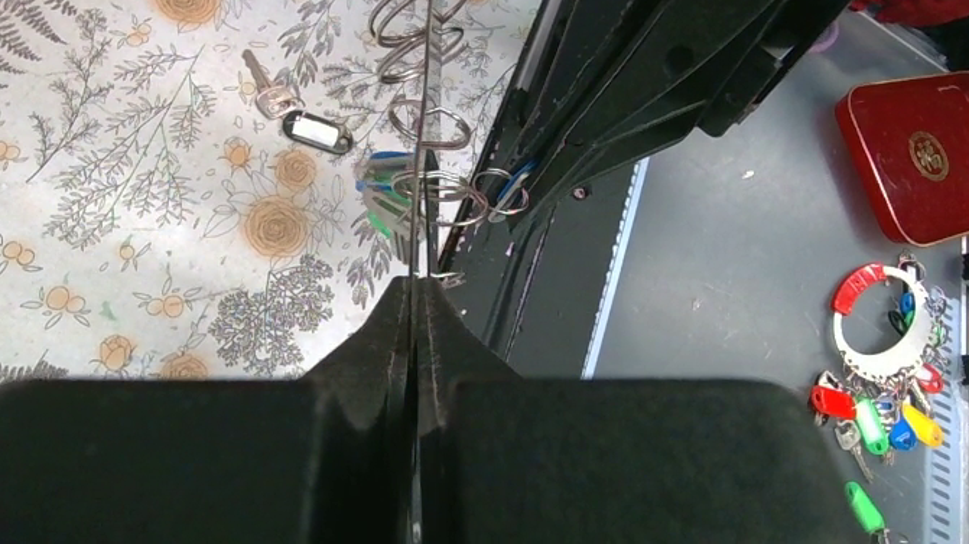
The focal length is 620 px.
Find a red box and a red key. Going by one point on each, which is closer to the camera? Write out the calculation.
Red box: at (940, 168), depth ≈ 65.6 cm
Red key: at (831, 400), depth ≈ 50.5 cm
Depths: 50.5 < 65.6
Closer to the camera: red key
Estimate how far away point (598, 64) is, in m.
0.183
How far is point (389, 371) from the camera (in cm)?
8.7
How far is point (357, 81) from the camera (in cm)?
45.1
